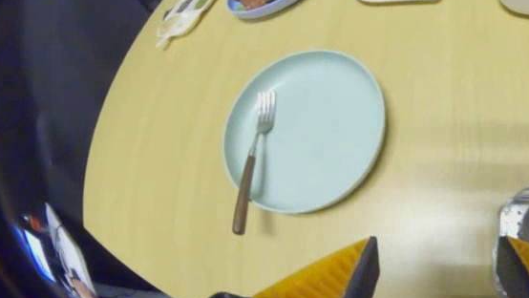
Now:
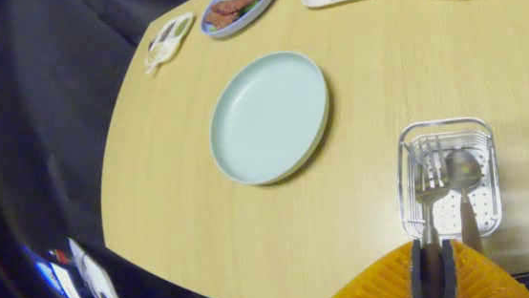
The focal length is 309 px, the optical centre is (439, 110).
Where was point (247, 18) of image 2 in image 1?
[283, 2]
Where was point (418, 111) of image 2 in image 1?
[492, 149]
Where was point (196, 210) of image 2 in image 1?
[195, 221]
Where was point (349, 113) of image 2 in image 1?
[407, 139]
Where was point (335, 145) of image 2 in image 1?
[387, 176]
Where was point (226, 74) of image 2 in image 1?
[251, 64]
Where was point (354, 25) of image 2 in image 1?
[418, 31]
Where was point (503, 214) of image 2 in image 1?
out of view
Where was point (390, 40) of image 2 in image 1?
[461, 57]
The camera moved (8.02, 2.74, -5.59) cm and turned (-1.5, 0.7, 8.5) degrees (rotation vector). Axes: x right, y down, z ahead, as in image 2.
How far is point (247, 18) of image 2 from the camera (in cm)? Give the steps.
Match in image 1: (283, 2)
Lens distortion: too large to triangulate
Depth: about 47.7 cm
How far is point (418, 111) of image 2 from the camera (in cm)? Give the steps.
Match in image 1: (492, 149)
Lens distortion: too large to triangulate
Depth: about 36.5 cm
